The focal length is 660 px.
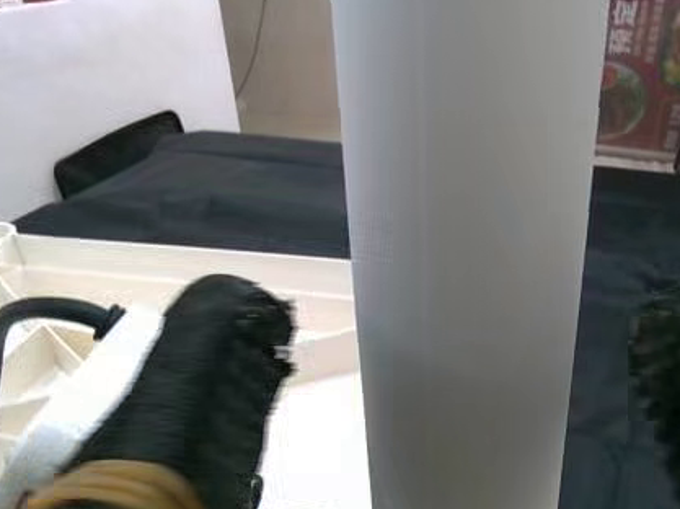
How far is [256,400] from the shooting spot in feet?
0.260

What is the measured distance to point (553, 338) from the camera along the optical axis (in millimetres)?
86

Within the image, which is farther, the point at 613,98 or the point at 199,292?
the point at 613,98

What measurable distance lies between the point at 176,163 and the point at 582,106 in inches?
31.89

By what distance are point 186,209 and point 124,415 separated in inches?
26.05

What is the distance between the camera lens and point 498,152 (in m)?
0.072

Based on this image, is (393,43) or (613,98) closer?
(393,43)

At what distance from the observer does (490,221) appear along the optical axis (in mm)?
75

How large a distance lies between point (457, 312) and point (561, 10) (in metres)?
0.036

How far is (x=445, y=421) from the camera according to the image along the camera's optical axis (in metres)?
0.089

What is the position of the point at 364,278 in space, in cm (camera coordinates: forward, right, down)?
(8.9, 0.4, 0.3)

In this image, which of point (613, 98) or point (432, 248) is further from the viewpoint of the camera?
point (613, 98)

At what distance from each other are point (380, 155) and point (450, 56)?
0.049 feet

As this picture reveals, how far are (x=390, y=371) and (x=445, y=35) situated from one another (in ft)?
0.150

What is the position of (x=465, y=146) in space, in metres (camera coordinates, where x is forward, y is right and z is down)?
(0.072, 0.014, -0.012)

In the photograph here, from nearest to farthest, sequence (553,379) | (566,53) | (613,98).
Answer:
1. (566,53)
2. (553,379)
3. (613,98)

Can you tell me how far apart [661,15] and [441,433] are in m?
0.683

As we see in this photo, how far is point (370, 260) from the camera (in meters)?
0.086

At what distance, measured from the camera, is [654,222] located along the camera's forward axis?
0.577 metres

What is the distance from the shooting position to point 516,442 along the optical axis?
9.1 centimetres

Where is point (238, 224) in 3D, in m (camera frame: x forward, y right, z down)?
(0.663, -0.097, -0.029)

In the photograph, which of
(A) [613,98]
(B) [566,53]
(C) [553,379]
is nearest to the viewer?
(B) [566,53]

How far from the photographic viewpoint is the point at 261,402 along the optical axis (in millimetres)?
80
